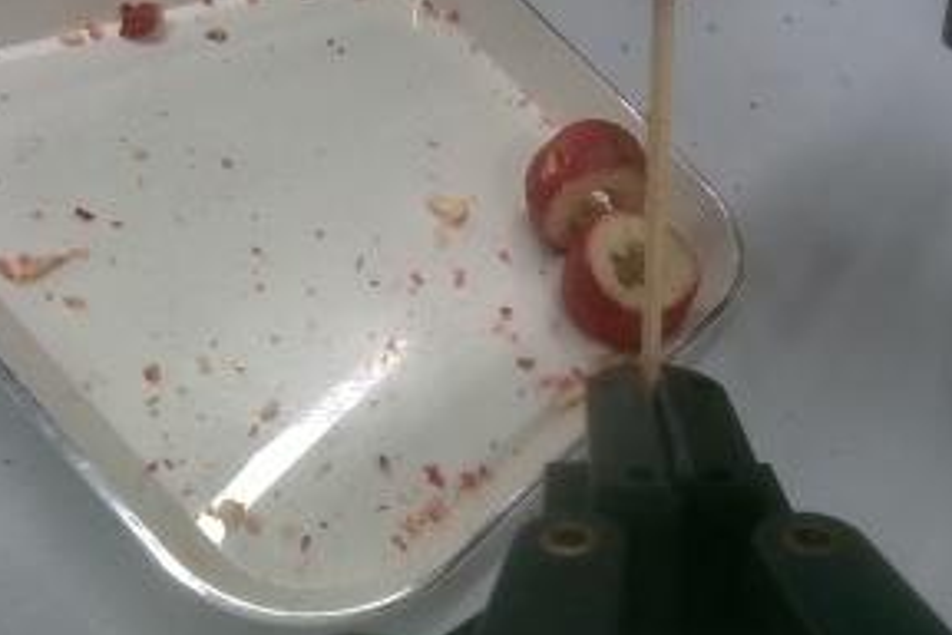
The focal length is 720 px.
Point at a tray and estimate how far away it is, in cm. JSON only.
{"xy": [292, 355], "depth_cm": 14.1}
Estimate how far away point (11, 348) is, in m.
0.12
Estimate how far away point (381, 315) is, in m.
0.15
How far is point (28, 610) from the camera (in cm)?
11.0
